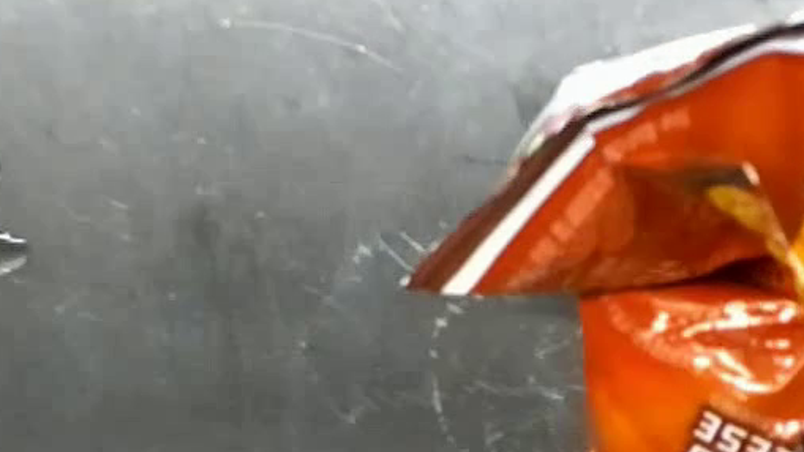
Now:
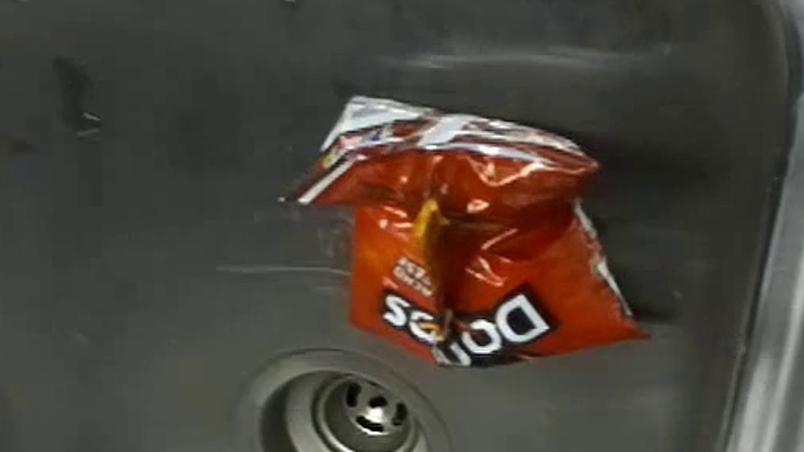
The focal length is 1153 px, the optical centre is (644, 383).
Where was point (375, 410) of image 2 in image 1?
out of view
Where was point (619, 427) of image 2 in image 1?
out of view
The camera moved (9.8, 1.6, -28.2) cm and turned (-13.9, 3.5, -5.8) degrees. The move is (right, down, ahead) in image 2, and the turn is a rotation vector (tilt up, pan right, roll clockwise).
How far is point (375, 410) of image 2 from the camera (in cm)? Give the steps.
In image 1: out of view, so can't triangulate
Estimated depth ~ 58.4 cm
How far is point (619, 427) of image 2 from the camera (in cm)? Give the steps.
In image 1: out of view, so can't triangulate
Estimated depth ~ 54.0 cm
